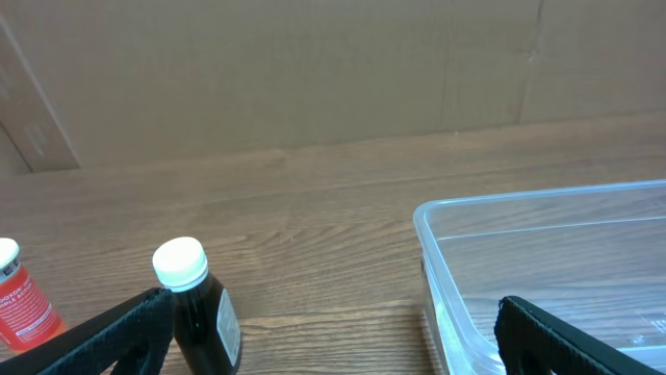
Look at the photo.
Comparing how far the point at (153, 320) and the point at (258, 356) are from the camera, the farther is the point at (258, 356).
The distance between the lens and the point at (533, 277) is 12.2 inches.
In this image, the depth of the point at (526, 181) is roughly 17.8 inches.
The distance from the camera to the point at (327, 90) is 22.2 inches.
